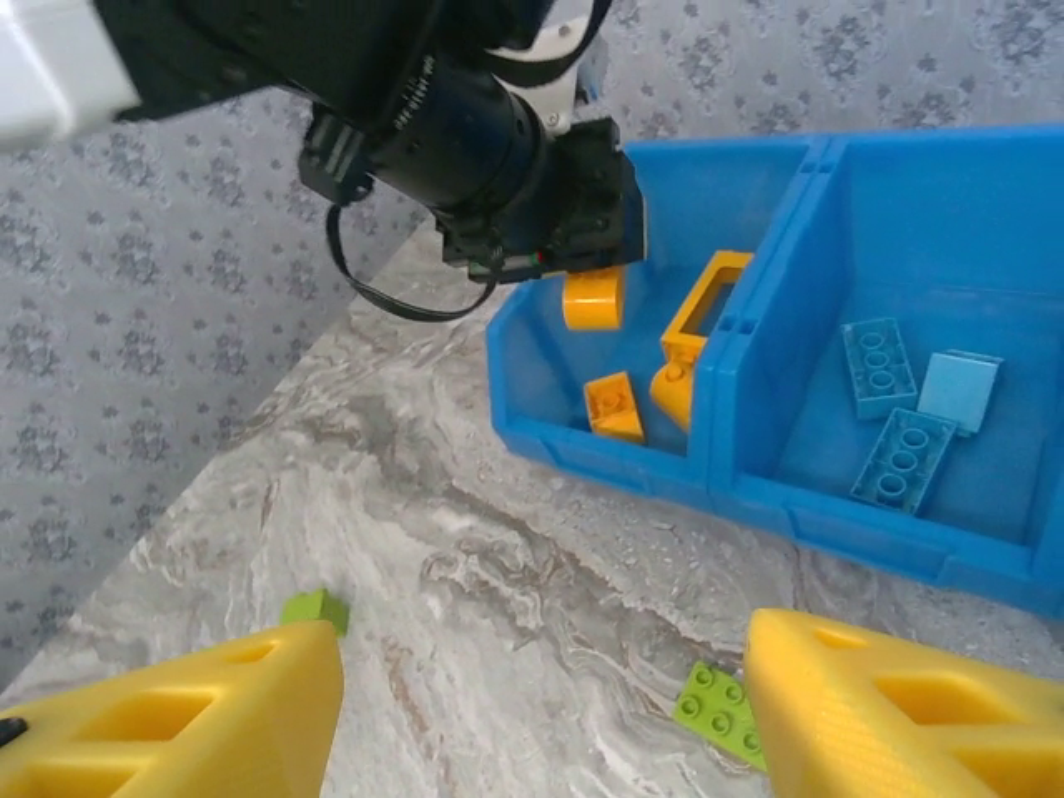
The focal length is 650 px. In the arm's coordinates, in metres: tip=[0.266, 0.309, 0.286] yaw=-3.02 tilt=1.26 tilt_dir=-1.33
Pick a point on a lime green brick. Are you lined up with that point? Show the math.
Lime green brick: pixel (720, 707)
Where the gripper would land if lowered straight down: below the picture
Error right in the picture ≈ -0.005 m
Error up in the picture ≈ 0.076 m
Picture right, in the arm's axes = (cos(yaw), sin(yaw)) = (cos(-3.02), sin(-3.02)) = (-0.993, -0.121)
Picture up, in the arm's axes = (-sin(yaw), cos(yaw)) = (0.121, -0.993)
Move = error right × picture right + error up × picture up = -0.005 × (-0.993, -0.121) + 0.076 × (0.121, -0.993) = (0.014, -0.075) m
New position = tip + move = (0.266, 0.309) + (0.014, -0.075) = (0.280, 0.234) m
Distance to move = √(0.014² + (-0.075)²) = 0.076 m
Lined up (within 0.02 m)? 0.076 ≥ 0.02, so no
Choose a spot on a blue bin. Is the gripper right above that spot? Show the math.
Blue bin: pixel (607, 454)
Where the gripper would land if lowered straight down: below the picture
Error right in the picture ≈ -0.034 m
Error up in the picture ≈ 0.208 m
Picture right, in the arm's axes = (cos(yaw), sin(yaw)) = (cos(-3.02), sin(-3.02)) = (-0.993, -0.121)
Picture up, in the arm's axes = (-sin(yaw), cos(yaw)) = (0.121, -0.993)
Move = error right × picture right + error up × picture up = -0.034 × (-0.993, -0.121) + 0.208 × (0.121, -0.993) = (0.059, -0.202) m
New position = tip + move = (0.266, 0.309) + (0.059, -0.202) = (0.325, 0.107) m
Distance to move = √(0.059² + (-0.202)²) = 0.210 m
Lined up (within 0.02 m)? 0.210 ≥ 0.02, so no
